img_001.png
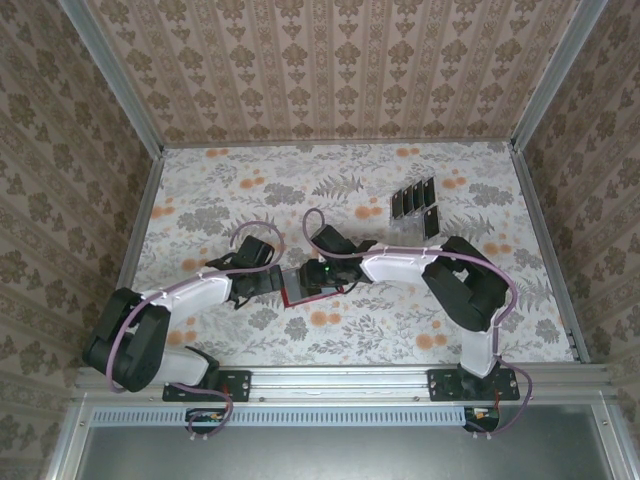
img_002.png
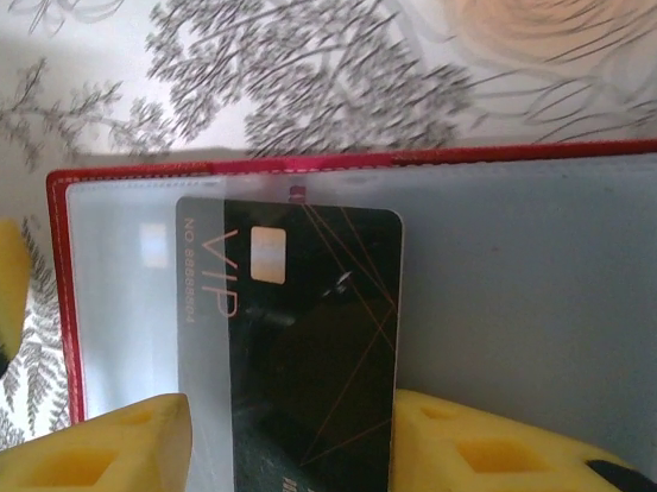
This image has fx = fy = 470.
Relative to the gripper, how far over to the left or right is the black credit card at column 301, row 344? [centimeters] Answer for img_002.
In the left-right direction, the black credit card at column 301, row 344 is displaced from the claw by 0.3 cm to the right.
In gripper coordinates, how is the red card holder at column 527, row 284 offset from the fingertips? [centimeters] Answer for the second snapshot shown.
Using the gripper's own axes, the move from the fingertips to the red card holder at column 527, row 284 is 4.2 cm to the right, 3.0 cm up and 0.0 cm back.
